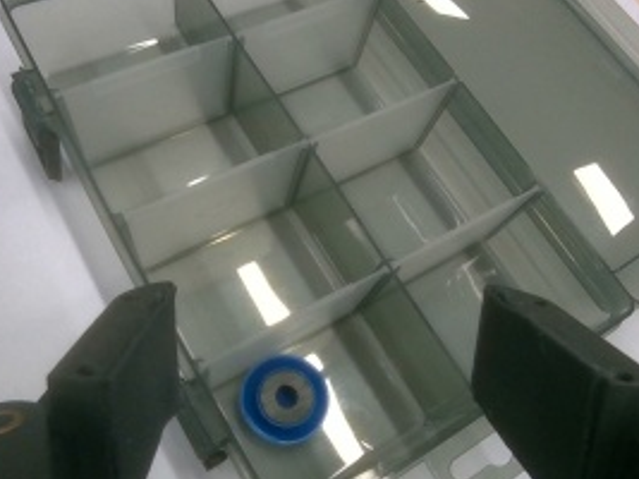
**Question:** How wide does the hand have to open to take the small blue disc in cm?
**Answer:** Probably around 2.9 centimetres.

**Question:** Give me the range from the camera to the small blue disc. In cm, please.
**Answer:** Its depth is about 17.4 centimetres.

